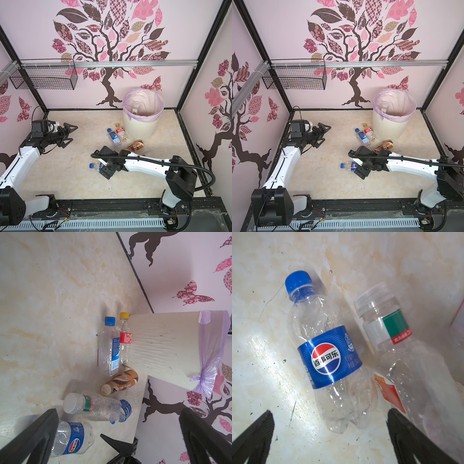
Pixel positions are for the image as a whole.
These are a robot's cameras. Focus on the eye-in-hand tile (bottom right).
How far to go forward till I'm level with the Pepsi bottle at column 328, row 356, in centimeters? 4 centimeters
